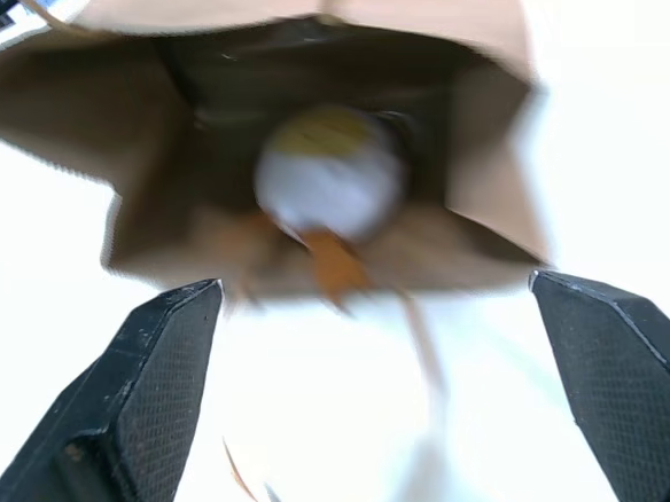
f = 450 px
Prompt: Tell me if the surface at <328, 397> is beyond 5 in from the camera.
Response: yes

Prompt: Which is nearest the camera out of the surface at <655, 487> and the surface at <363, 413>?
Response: the surface at <655, 487>

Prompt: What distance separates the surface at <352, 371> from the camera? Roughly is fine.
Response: 7 in

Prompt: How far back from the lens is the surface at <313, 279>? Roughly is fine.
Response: 8 in

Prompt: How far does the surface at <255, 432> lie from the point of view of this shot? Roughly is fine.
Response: 7 in

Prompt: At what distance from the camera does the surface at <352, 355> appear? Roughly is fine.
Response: 8 in

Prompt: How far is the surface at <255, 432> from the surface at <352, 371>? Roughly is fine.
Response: 2 in

